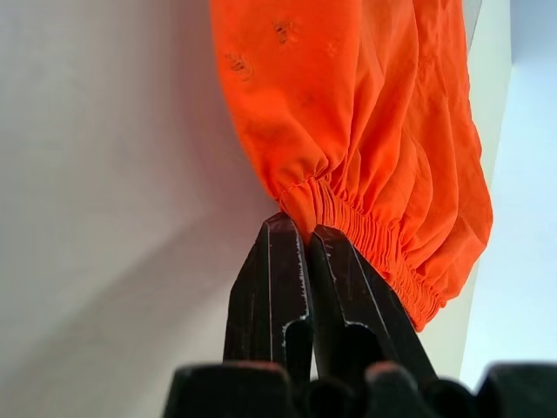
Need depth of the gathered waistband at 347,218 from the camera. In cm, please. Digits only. 11.9
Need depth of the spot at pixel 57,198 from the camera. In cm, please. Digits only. 8.3
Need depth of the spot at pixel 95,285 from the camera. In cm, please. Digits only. 9.2
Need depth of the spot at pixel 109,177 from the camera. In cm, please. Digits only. 9.0
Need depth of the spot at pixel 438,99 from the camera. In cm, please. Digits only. 20.6
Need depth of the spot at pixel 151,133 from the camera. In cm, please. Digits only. 9.6
